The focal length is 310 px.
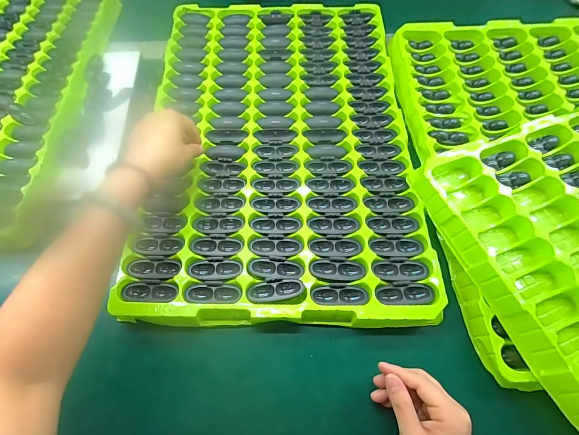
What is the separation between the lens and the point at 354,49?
0.578m

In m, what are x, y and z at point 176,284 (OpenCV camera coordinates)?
(-0.137, 0.081, 0.353)

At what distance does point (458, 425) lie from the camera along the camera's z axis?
271 mm

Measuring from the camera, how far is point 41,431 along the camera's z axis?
198 millimetres

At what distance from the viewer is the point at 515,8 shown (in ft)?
2.389

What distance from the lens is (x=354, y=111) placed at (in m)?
0.510

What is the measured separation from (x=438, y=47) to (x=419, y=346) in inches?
20.21

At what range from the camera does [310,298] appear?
1.164 feet

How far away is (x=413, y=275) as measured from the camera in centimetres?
38.3

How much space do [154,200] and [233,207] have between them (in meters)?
0.108

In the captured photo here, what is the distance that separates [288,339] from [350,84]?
417 mm

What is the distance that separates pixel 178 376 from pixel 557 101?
2.251 ft

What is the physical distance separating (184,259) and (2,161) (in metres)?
0.317

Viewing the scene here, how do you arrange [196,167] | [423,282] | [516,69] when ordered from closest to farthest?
[423,282] → [196,167] → [516,69]

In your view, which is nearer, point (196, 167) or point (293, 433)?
point (293, 433)

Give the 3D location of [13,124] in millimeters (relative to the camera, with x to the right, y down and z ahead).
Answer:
(-422, -141, 440)

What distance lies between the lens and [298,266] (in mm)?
383

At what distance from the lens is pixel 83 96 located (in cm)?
48.8

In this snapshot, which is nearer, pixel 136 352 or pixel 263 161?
pixel 136 352

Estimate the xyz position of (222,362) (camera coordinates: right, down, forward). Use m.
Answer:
(-0.080, 0.172, 0.348)

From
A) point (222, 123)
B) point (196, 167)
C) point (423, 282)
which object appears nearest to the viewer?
point (423, 282)

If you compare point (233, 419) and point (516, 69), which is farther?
point (516, 69)

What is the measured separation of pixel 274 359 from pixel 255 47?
515 mm
